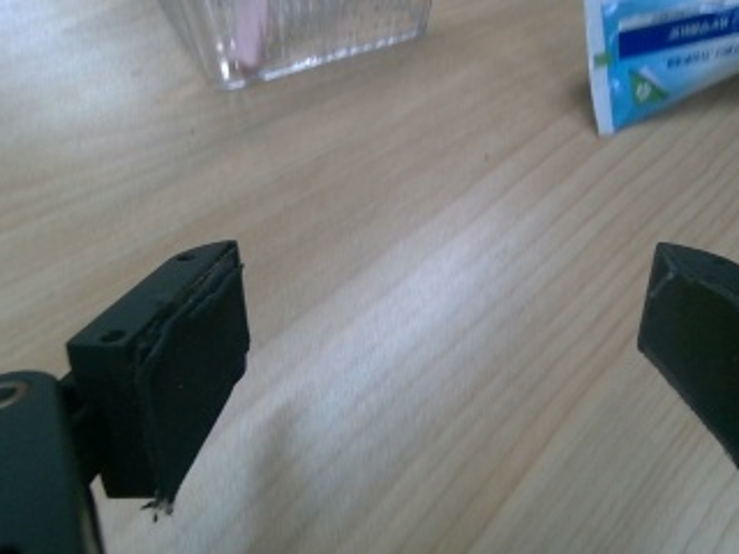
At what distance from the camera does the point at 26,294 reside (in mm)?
153

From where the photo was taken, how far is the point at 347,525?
0.410ft

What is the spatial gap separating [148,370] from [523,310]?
0.12 m

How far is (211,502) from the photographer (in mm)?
127

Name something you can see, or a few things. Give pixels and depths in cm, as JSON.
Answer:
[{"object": "tube", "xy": [721, 45], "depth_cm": 18.8}, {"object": "cup", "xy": [305, 35], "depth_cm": 19.5}]

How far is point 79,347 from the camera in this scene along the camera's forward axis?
0.07m

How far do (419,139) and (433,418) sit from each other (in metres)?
0.10

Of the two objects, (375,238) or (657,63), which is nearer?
(375,238)

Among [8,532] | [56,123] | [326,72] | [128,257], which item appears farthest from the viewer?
[326,72]

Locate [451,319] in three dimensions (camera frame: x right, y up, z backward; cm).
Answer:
(2.5, -1.3, -15.3)

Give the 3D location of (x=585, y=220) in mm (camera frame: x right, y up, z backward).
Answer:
(78, 20, -174)

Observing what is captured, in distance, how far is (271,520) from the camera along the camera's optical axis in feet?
0.41

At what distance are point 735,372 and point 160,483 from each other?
0.08 m

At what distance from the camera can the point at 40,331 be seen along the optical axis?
0.15m

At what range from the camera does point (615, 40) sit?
0.613 feet

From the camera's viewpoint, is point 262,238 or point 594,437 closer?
point 594,437

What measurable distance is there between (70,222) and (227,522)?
0.10 m

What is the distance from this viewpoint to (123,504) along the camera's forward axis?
0.414 feet
